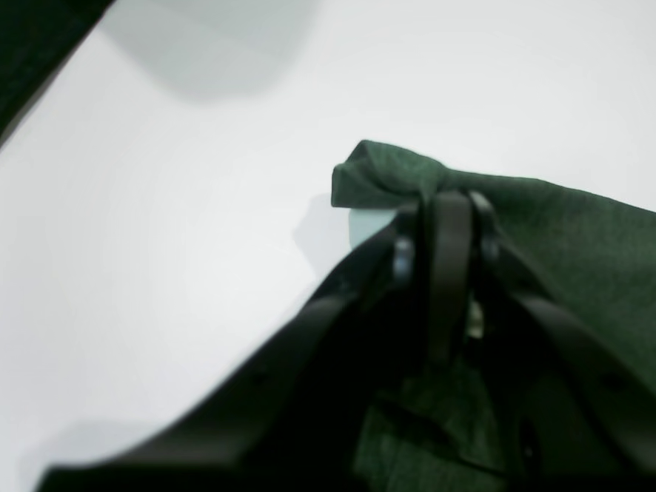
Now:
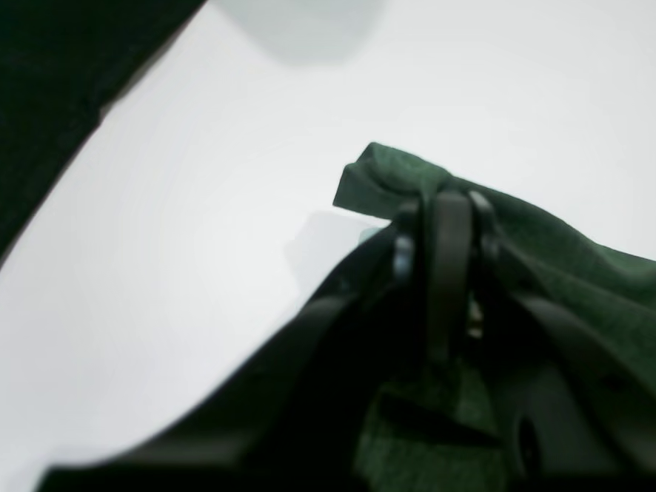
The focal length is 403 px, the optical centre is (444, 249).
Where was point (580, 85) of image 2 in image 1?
[550, 115]
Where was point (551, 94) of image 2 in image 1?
[516, 129]
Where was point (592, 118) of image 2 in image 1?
[565, 155]
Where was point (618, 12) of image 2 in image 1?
[595, 24]
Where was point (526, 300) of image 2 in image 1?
on the gripper
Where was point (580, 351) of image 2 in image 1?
on the gripper
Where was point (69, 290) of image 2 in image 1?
out of view
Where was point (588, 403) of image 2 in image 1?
on the gripper
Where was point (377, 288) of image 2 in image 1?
on the gripper
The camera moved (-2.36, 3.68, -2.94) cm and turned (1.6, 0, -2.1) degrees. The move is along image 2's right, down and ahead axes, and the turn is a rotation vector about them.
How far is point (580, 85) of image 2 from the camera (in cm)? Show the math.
Match in image 1: (550, 115)
Lens distortion: small
Without the rotation = (550, 115) rotated by (-1.6, 0, 2.1) degrees = (554, 131)
Parallax in y = 131 - 85 = 46 px
Pixels from centre = 131 - 249 = -118 px
Depth = (focal length × move down - pixels from centre × move ahead) / parallax = (403 × 3.68 - (-118) × (-2.94)) / 46 = (1483.04 - 346.92) / 46 = 1136.12 / 46 = 24.7 cm
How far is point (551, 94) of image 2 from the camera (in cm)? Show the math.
Match in image 1: (516, 129)
Lens distortion: small
Without the rotation = (516, 129) rotated by (-1.6, 0, 2.1) degrees = (520, 144)
Parallax in y = 144 - 94 = 50 px
Pixels from centre = 144 - 249 = -105 px
Depth = (focal length × move down - pixels from centre × move ahead) / parallax = (403 × 3.68 - (-105) × (-2.94)) / 50 = (1483.04 - 308.7) / 50 = 1174.34 / 50 = 23.5 cm
